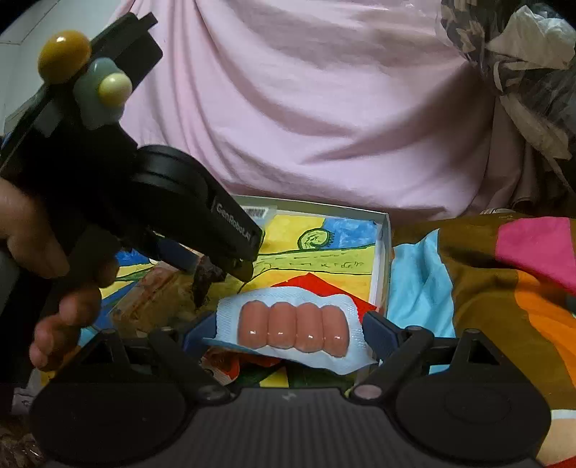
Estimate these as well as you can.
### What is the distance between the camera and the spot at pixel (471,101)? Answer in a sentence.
The distance from the camera to the spot at pixel (471,101) is 33.3 cm.

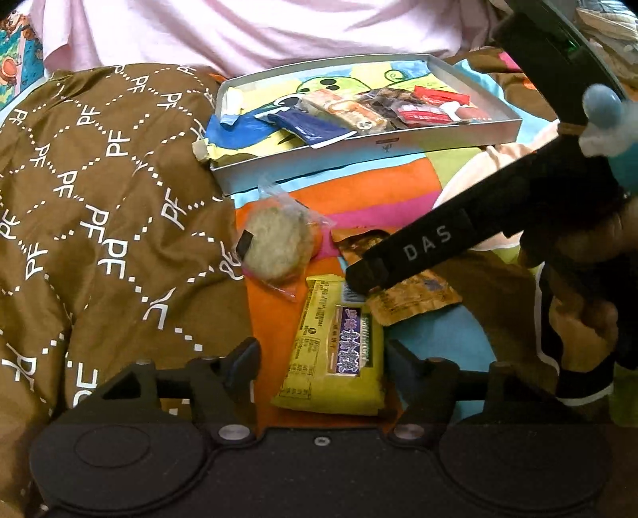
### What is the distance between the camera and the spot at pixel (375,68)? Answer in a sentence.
The distance from the camera to the spot at pixel (375,68) is 40.3 cm.

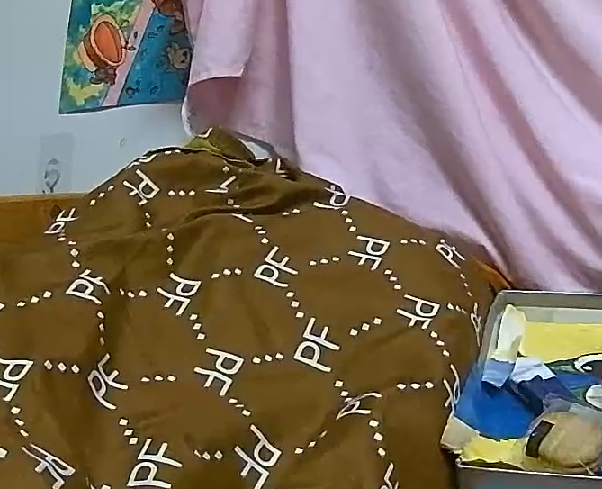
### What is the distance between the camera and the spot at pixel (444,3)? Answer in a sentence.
The distance from the camera to the spot at pixel (444,3) is 70.1 cm.

